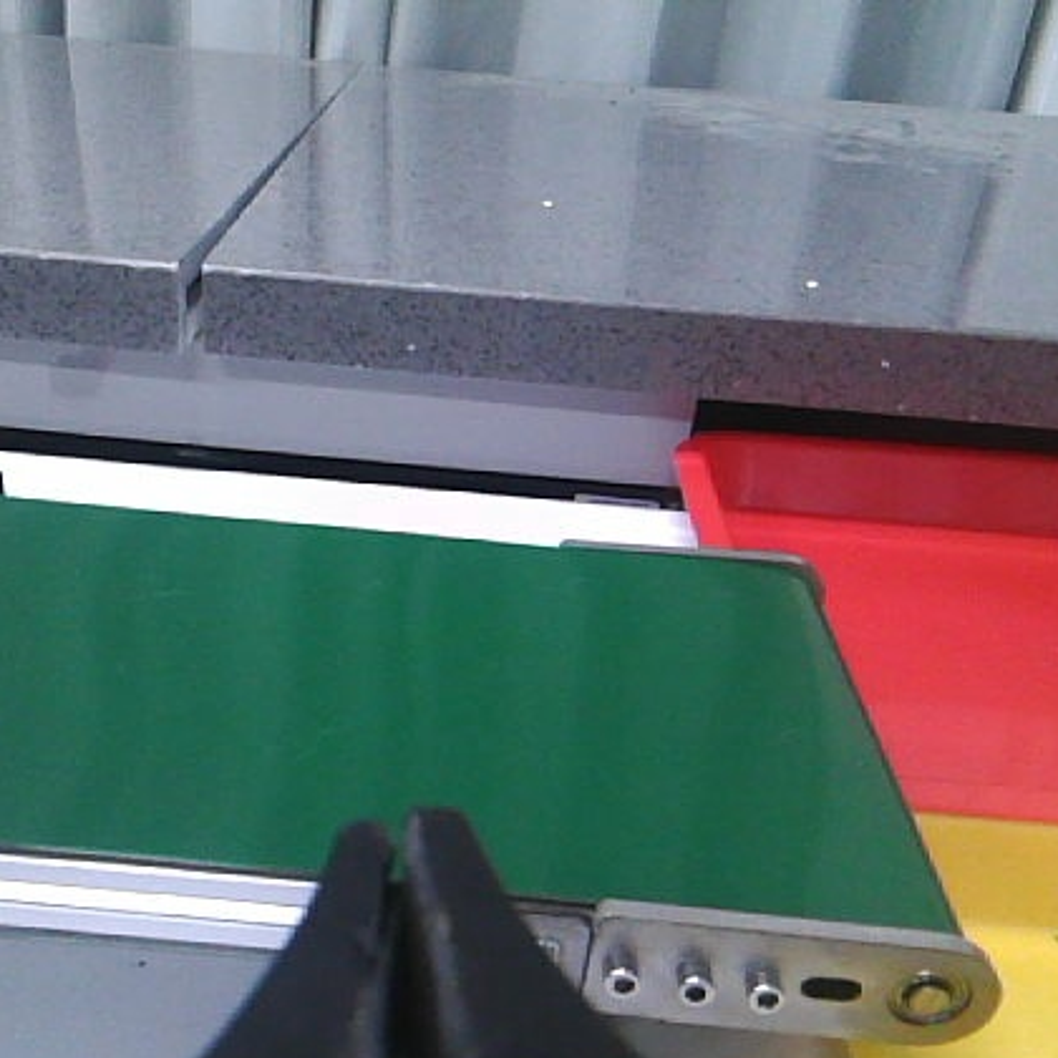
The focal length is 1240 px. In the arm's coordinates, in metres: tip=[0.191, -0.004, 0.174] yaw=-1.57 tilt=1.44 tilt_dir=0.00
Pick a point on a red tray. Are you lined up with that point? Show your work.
Red tray: pixel (955, 608)
Where the gripper would land if it went straight down: below the image
Offset right in the image ≈ 0.224 m
Offset up in the image ≈ 0.345 m
Image right, in the arm's axes = (cos(yaw), sin(yaw)) = (cos(-1.57), sin(-1.57)) = (0.001, -1.000)
Image up, in the arm's axes = (-sin(yaw), cos(yaw)) = (1.000, 0.001)
Move = offset right · image right + offset up · image up = 0.224 · (0.001, -1.000) + 0.345 · (1.000, 0.001) = (0.345, -0.224) m
Goal = tip + move = (0.191, -0.004) + (0.345, -0.224) = (0.536, -0.228) m
Length of the move = √(0.345² + (-0.224)²) = 0.411 m
Lined up (within 0.02 m)? 0.411 ≥ 0.02, so no
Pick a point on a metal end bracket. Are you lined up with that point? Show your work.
Metal end bracket: pixel (792, 981)
Where the gripper would land if it went straight down: below the image
Offset right in the image ≈ 0.080 m
Offset up in the image ≈ 0.095 m
Image right, in the arm's axes = (cos(yaw), sin(yaw)) = (cos(-1.57), sin(-1.57)) = (0.001, -1.000)
Image up, in the arm's axes = (-sin(yaw), cos(yaw)) = (1.000, 0.001)
Move = offset right · image right + offset up · image up = 0.080 · (0.001, -1.000) + 0.095 · (1.000, 0.001) = (0.095, -0.080) m
Goal = tip + move = (0.191, -0.004) + (0.095, -0.080) = (0.286, -0.084) m
Length of the move = √(0.095² + (-0.080)²) = 0.124 m
Lined up (within 0.02 m)? 0.124 ≥ 0.02, so no
